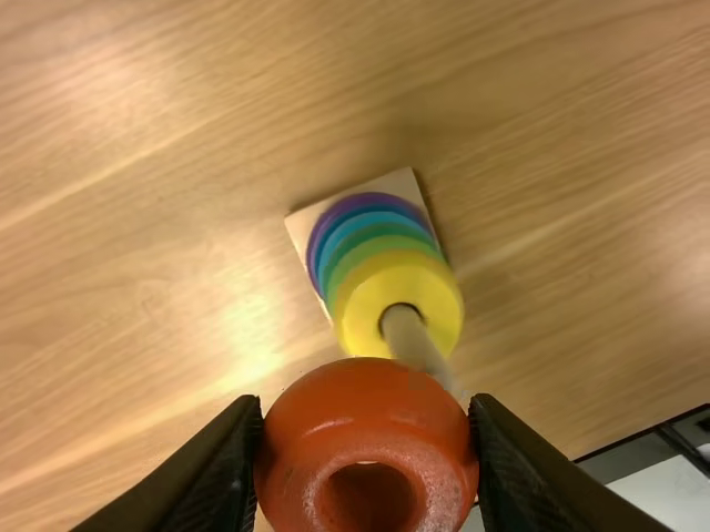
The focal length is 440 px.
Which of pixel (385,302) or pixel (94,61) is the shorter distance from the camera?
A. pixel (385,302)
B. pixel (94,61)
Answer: A. pixel (385,302)
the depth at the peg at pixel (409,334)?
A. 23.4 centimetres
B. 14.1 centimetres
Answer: B. 14.1 centimetres
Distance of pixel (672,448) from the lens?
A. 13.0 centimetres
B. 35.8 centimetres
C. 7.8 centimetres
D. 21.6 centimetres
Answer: B. 35.8 centimetres
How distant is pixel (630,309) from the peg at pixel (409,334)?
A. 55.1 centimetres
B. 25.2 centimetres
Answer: B. 25.2 centimetres
